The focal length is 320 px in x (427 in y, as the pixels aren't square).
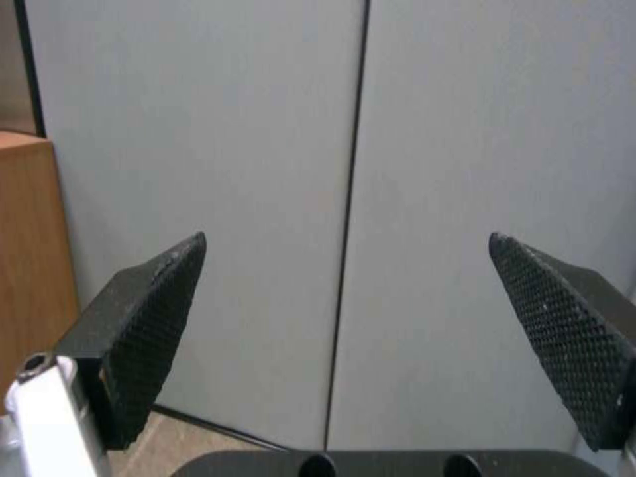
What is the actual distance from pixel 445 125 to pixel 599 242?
0.24 meters

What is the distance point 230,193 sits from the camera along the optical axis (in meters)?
0.55

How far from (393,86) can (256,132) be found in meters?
0.21

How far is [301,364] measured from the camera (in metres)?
0.62

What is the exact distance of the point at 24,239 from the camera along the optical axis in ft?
1.88

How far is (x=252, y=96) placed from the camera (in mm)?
497

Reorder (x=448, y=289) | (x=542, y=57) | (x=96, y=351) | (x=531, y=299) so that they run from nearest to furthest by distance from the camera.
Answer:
(x=96, y=351) → (x=531, y=299) → (x=542, y=57) → (x=448, y=289)

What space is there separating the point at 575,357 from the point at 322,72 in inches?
17.14

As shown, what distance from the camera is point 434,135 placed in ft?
1.48

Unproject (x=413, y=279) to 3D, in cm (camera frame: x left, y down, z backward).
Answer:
(-15.0, 5.0, -52.0)

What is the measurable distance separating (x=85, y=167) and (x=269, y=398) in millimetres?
491

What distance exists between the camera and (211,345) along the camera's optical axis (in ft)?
2.17

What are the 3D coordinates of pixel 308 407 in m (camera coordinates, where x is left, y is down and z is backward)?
(0.024, 0.255, -0.650)

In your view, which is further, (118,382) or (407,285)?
(407,285)

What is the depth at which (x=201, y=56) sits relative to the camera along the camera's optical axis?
49.7 cm

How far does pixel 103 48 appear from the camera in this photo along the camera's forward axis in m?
0.53

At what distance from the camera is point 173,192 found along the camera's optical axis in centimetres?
57.8

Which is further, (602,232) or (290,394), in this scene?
(290,394)

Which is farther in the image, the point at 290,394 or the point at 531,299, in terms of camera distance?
the point at 290,394

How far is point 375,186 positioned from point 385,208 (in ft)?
0.10

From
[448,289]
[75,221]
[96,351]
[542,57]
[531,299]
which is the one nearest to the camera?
[96,351]

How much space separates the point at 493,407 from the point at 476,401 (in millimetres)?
30

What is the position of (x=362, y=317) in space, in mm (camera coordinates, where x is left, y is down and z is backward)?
(-73, 103, -562)
